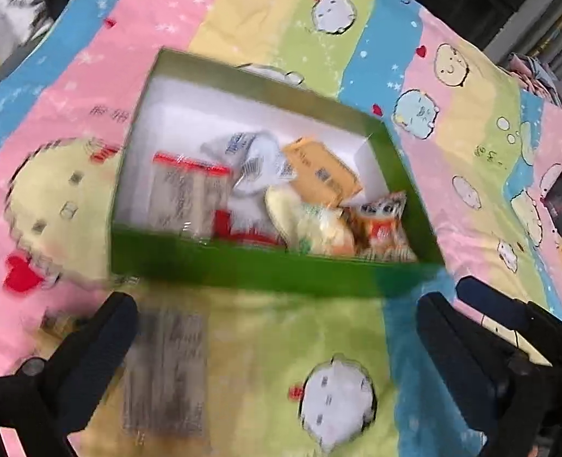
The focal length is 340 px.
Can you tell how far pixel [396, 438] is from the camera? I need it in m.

around 0.233 meters

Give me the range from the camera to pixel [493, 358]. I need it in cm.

around 7.0 centimeters

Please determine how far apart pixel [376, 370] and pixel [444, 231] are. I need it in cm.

around 25.0 centimeters

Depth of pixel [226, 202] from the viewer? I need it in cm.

around 27.4 centimeters

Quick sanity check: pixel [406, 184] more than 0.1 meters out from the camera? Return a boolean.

true

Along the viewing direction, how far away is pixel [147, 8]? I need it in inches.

around 13.9 inches

